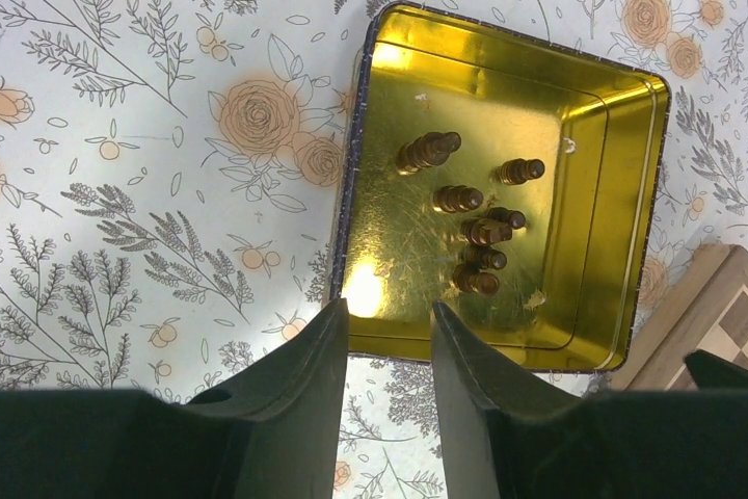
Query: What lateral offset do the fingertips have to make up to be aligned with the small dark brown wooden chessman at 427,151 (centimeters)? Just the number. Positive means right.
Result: 1.7
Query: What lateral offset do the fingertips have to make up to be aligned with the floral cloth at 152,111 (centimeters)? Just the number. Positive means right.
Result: -12.5
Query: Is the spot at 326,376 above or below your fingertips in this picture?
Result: below
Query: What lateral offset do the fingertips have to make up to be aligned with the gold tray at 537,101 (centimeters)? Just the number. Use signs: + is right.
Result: 9.0
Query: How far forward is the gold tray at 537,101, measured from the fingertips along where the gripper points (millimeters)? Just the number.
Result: 171
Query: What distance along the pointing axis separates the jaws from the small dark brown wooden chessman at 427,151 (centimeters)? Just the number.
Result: 10.9
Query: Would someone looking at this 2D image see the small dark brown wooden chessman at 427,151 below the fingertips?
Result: no
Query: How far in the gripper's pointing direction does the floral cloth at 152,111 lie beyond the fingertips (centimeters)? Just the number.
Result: 12.1
